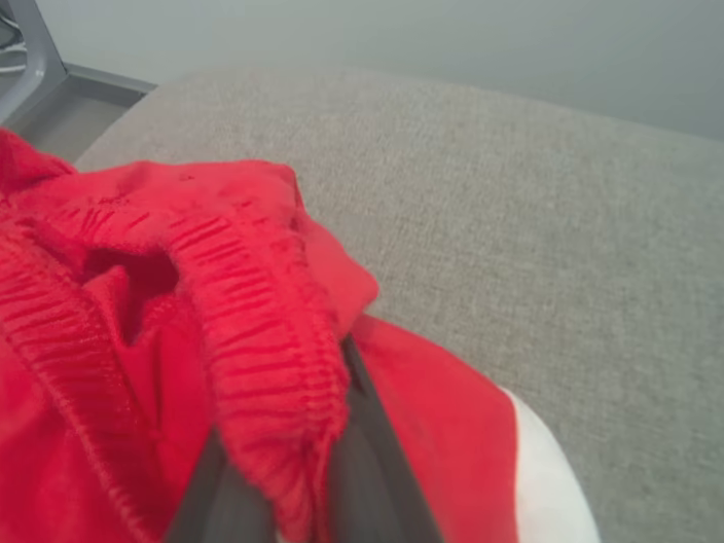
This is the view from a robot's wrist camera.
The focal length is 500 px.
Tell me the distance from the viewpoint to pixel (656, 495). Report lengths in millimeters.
151
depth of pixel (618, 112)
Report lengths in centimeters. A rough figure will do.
54
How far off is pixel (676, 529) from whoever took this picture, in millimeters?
145
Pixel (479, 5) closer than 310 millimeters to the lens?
No.
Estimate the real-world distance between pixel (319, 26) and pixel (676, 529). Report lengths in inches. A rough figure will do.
22
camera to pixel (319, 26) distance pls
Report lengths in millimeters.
565
